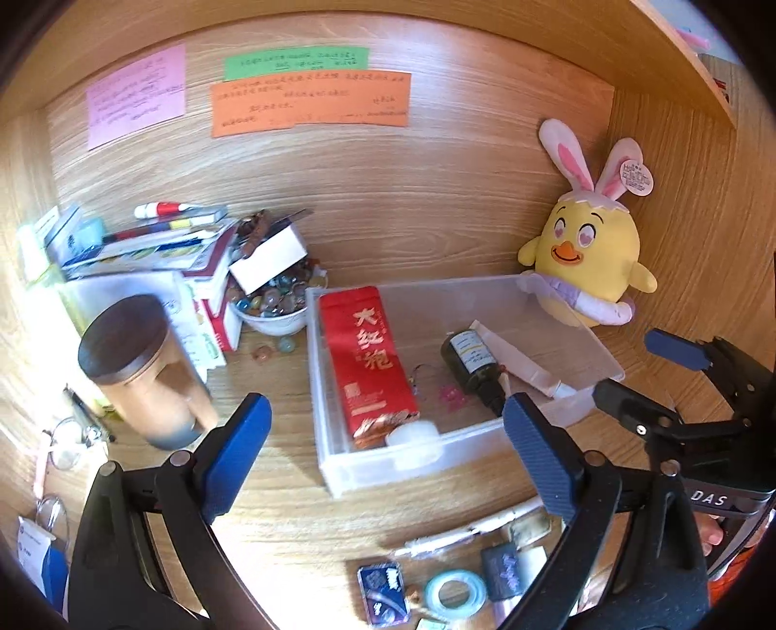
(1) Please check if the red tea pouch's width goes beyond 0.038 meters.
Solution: yes
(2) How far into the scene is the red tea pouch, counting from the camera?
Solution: 0.245 meters
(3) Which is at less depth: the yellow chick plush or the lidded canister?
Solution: the lidded canister
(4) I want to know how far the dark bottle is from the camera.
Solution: 0.248 meters
